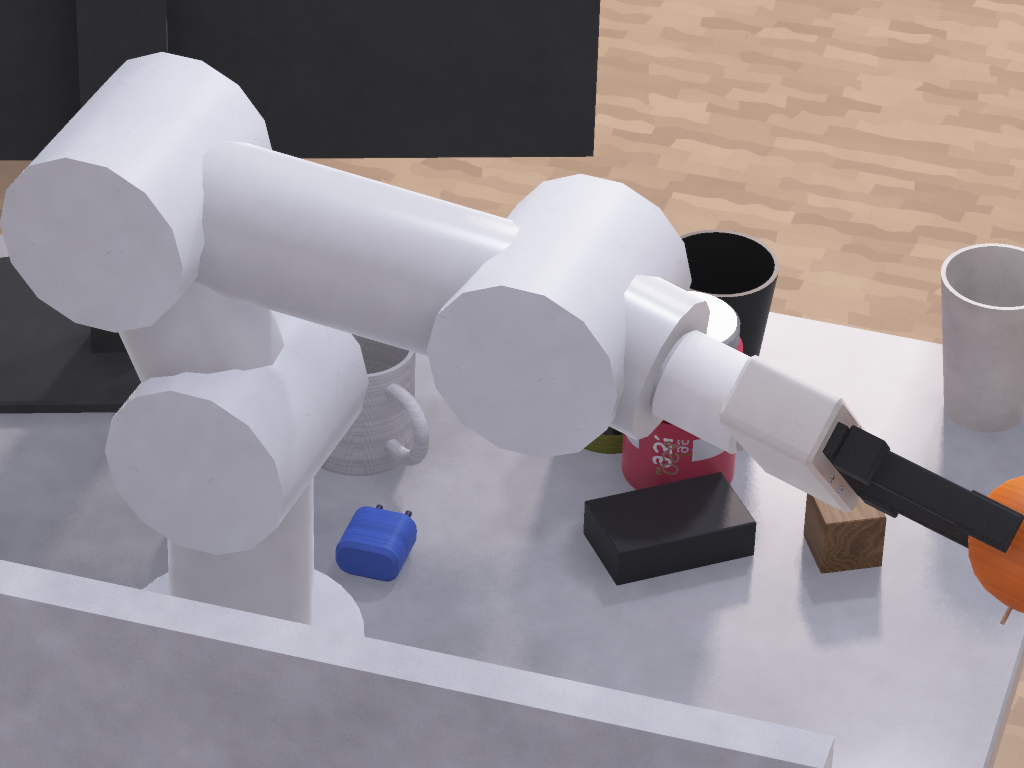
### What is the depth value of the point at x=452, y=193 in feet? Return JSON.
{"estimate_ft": 12.9}

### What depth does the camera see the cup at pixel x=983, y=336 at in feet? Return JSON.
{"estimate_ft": 8.4}

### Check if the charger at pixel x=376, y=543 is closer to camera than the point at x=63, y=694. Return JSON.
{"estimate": false}

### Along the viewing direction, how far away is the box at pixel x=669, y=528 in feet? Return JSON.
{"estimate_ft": 8.1}

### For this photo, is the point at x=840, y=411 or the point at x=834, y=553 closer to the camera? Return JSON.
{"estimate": "point at x=840, y=411"}

